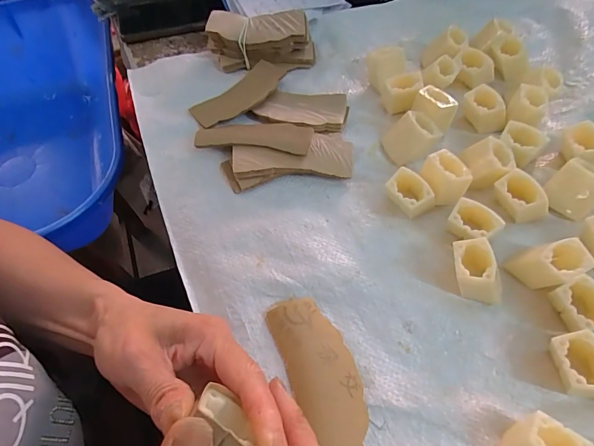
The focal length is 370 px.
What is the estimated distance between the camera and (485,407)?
256mm

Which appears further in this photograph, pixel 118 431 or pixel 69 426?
pixel 118 431

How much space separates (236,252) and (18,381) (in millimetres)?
167

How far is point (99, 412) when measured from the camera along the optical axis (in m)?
0.312

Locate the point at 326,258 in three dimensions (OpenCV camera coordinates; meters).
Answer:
(0.023, 0.029, 0.309)

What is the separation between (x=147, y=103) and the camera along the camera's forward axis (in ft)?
1.332

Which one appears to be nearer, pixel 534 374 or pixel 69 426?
pixel 69 426

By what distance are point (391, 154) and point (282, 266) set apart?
16.3 centimetres

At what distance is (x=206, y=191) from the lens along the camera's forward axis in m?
0.343

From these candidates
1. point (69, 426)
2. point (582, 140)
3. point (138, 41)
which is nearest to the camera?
point (69, 426)

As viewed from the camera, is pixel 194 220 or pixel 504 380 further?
pixel 194 220

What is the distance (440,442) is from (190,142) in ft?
1.068

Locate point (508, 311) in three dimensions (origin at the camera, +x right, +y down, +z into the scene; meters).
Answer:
(0.157, 0.066, 0.295)

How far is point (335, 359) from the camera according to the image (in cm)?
26.4

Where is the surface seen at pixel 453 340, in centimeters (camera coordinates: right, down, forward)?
(11.2, 8.4, 28.1)

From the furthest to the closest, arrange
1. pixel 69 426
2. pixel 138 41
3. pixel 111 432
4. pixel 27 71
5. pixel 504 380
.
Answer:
pixel 27 71
pixel 138 41
pixel 111 432
pixel 504 380
pixel 69 426

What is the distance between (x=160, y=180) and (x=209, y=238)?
83 millimetres

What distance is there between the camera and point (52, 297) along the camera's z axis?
0.240 m

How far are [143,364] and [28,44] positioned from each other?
859 millimetres

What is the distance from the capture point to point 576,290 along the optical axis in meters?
0.275

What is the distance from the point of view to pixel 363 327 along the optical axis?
0.933 feet

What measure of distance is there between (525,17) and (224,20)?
0.396 meters

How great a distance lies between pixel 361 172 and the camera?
36.2cm
